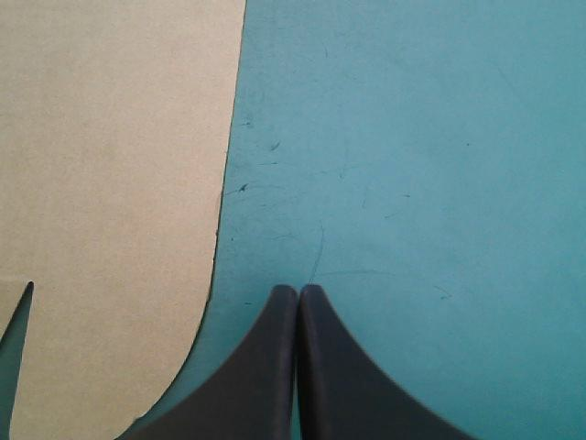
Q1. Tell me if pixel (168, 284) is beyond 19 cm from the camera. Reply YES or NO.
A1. YES.

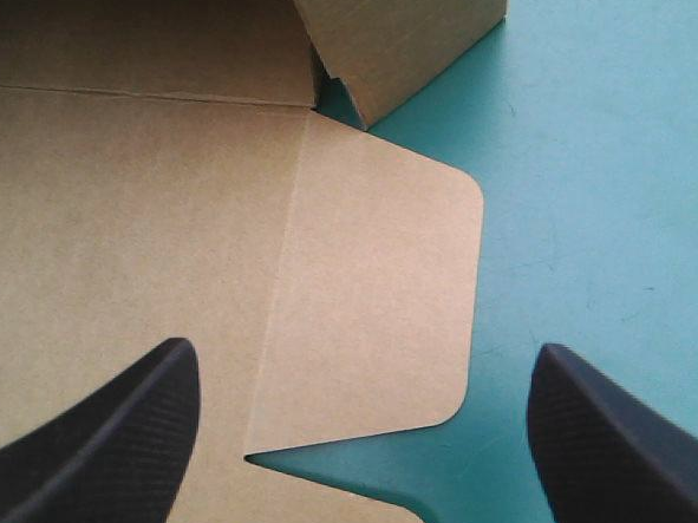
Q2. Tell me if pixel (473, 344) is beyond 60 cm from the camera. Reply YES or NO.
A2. NO.

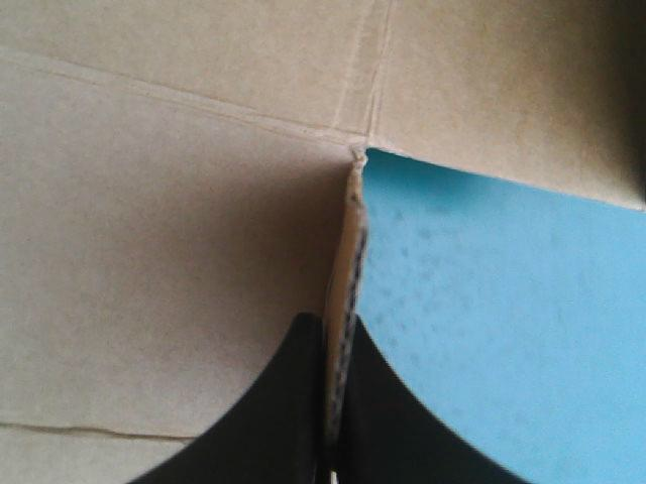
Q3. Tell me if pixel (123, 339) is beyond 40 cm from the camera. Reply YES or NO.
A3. NO.

